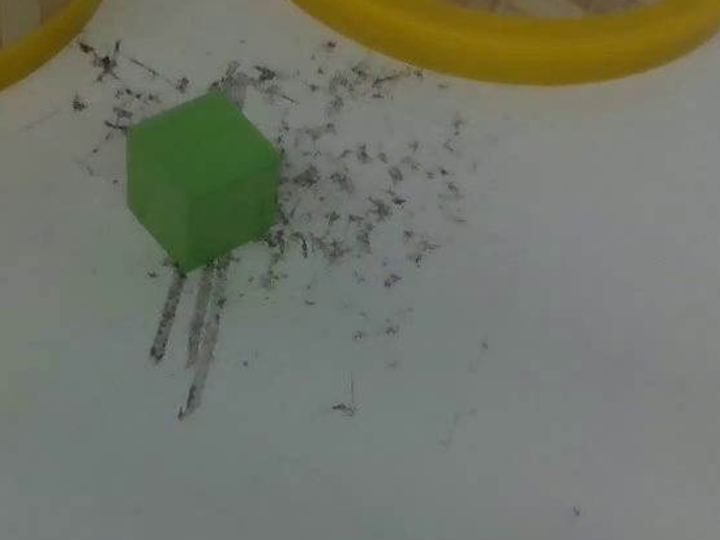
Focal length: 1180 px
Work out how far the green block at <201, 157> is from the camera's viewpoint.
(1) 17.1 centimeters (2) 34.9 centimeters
2
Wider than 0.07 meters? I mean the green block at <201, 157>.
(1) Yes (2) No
2
